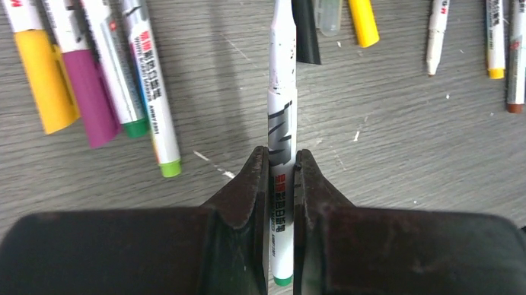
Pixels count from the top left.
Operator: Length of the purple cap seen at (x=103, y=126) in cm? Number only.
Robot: 4.1
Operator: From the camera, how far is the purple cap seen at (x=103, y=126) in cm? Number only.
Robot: 14.2
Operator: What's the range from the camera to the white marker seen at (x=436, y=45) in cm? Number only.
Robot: 21.2
